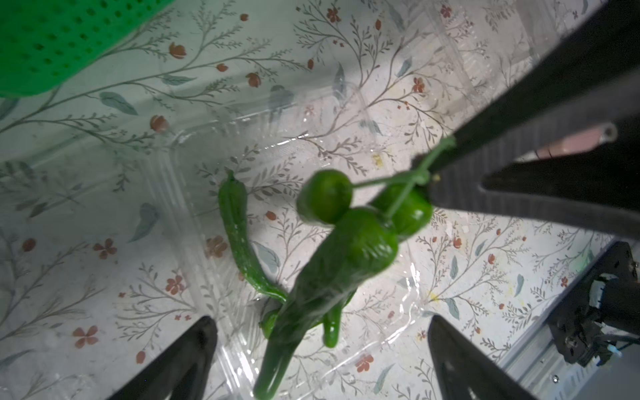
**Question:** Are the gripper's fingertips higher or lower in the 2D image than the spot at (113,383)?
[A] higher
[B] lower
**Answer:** A

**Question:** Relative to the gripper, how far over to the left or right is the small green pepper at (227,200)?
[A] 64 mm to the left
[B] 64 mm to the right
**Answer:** A

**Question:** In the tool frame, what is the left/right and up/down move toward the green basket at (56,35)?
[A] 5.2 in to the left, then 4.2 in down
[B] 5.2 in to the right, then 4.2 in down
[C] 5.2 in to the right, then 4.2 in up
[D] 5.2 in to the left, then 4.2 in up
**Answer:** D

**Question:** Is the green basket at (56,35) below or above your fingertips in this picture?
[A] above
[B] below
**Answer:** A

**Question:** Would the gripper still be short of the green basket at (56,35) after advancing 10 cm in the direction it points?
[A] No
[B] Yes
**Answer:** A

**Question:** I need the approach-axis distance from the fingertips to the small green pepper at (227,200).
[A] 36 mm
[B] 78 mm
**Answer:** B

